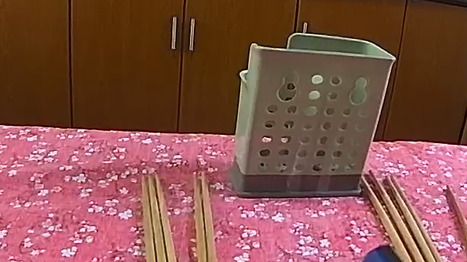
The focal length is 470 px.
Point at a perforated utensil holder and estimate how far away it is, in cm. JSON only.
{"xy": [313, 97], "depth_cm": 38.6}
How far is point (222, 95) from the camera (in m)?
1.596
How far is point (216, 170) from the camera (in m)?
0.466
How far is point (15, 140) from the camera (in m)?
0.498
